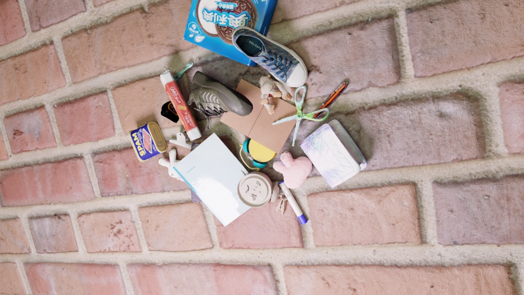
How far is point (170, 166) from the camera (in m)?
1.245
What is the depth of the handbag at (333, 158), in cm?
102.1
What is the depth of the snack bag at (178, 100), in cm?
117.5
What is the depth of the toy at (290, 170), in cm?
107.6
